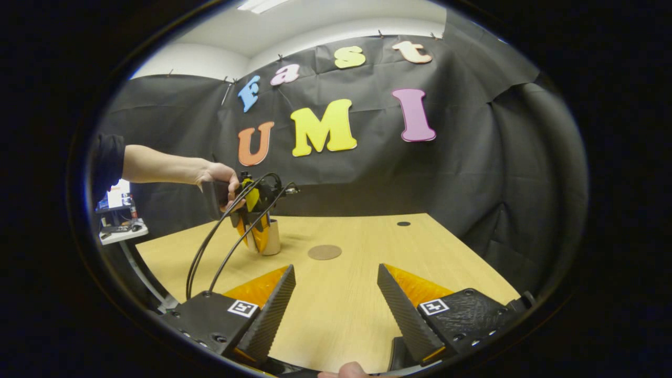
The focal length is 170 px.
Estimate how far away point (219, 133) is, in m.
1.09
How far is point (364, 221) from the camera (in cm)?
71.3
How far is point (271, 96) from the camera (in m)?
0.92
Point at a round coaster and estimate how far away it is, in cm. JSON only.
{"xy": [323, 252], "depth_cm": 44.4}
